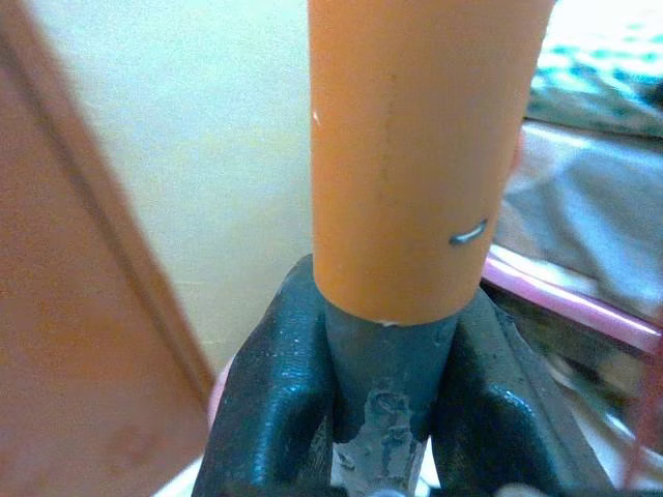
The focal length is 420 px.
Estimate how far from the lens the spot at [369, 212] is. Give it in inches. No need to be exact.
2 inches.
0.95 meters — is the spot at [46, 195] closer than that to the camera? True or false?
True.
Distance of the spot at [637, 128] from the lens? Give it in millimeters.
489 millimeters.
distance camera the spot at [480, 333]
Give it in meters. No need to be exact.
0.07 meters.
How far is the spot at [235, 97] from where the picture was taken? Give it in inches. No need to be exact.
23 inches.
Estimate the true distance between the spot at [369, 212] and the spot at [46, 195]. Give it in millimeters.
529 millimeters.
